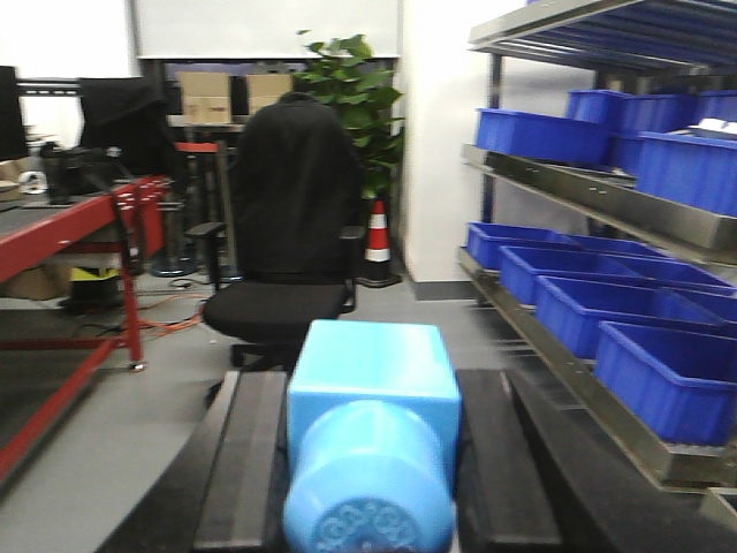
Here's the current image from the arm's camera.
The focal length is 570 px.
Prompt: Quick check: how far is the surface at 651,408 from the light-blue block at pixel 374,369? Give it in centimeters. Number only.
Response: 145.9

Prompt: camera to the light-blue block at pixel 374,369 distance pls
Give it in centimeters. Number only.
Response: 9.6

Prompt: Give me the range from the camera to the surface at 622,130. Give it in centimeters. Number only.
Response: 225.8

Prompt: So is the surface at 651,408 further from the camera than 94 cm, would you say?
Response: yes

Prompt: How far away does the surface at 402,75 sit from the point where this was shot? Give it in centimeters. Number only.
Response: 334.8

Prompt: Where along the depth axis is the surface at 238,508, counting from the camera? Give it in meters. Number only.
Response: 0.075

